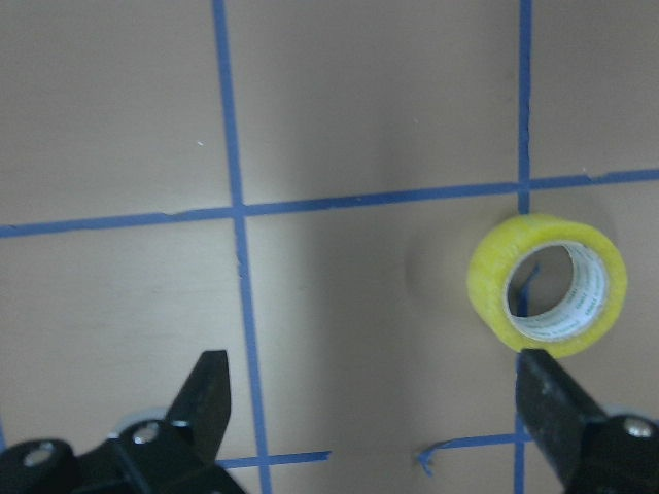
How far off is the spot at (643, 112) from whoever took this picture? Use centimetres.
39.4 cm
If you measured from the camera, would the spot at (354, 272) or the spot at (104, 454) be closer?
the spot at (104, 454)
Does the spot at (54, 84) appear closer to the camera than the spot at (311, 427) in this picture?
yes
I'd like to know the distance between the spot at (400, 193) and the spot at (585, 73). Use centimetres.
17.7 cm
